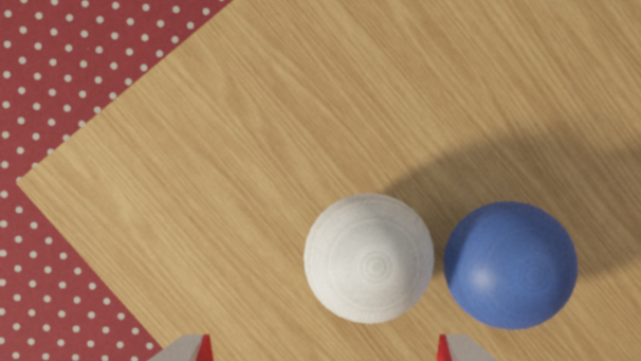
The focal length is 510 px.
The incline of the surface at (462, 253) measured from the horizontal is 64°.
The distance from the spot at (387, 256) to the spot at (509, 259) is 0.057m.
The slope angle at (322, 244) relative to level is 53°.
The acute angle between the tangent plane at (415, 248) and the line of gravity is 51°.
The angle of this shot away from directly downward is 1°.
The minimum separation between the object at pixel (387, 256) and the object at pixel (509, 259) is 0.007m.
